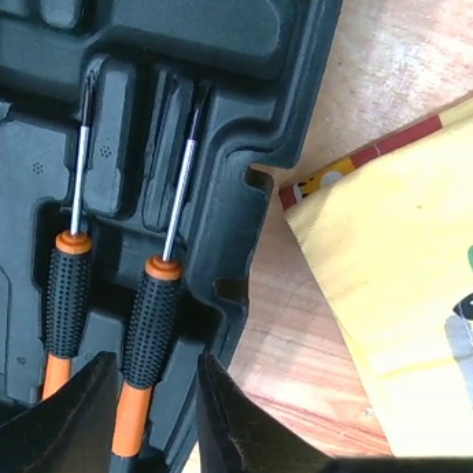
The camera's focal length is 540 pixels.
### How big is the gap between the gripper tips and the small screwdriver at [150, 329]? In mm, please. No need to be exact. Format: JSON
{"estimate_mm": 20}

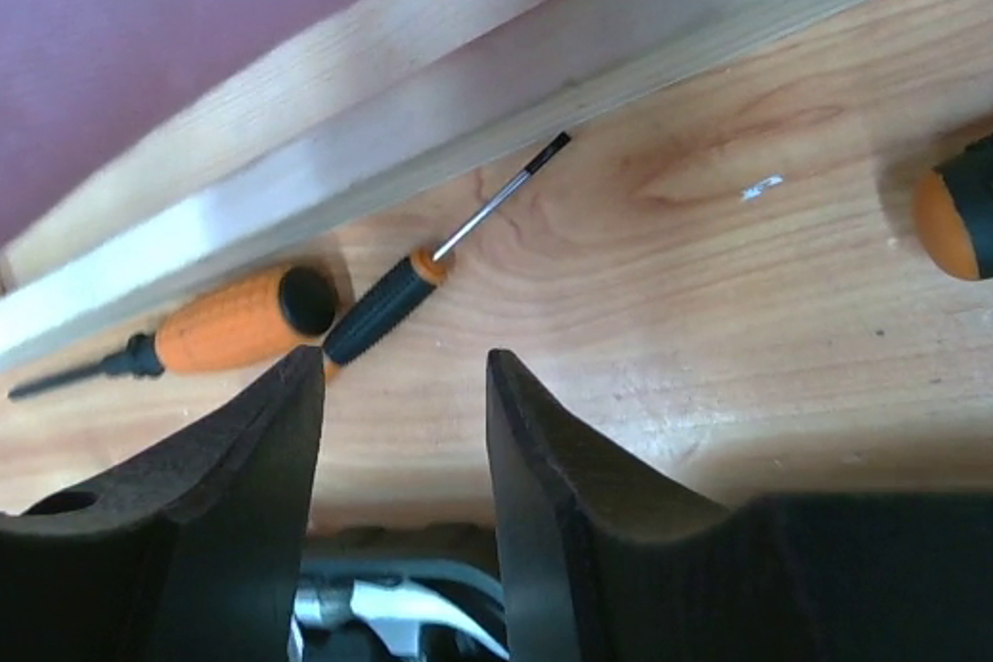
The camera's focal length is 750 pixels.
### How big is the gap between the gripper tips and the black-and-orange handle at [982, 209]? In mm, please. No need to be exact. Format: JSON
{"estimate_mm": 108}

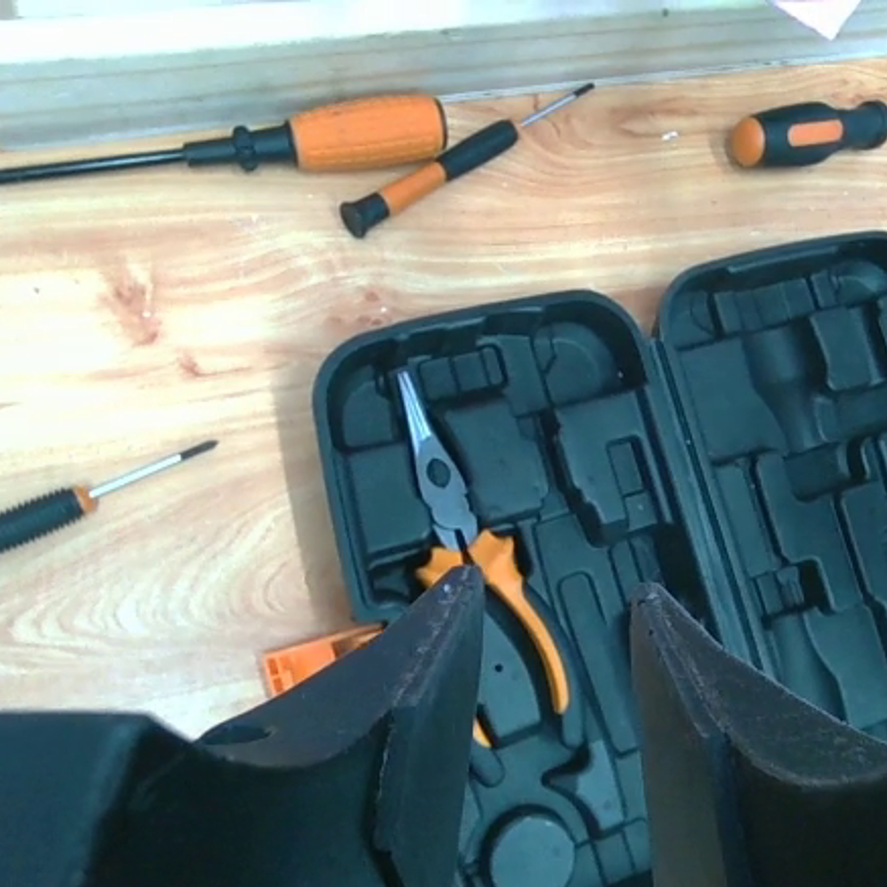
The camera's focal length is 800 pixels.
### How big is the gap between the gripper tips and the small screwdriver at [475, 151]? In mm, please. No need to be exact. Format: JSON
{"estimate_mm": 268}

